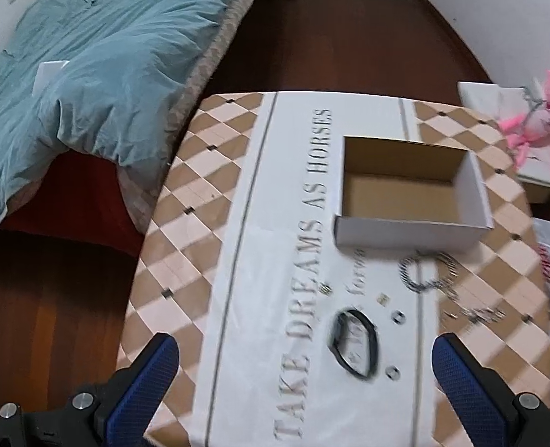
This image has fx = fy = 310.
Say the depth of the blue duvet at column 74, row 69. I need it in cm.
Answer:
approximately 41.4 cm
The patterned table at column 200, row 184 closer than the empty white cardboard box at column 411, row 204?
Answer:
no
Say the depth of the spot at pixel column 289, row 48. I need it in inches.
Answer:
approximately 56.2 in
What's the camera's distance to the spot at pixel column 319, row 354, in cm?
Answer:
approximately 31.2 cm
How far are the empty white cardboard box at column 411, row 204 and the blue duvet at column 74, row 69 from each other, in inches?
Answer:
approximately 23.5 in
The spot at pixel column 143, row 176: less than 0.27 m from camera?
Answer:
no
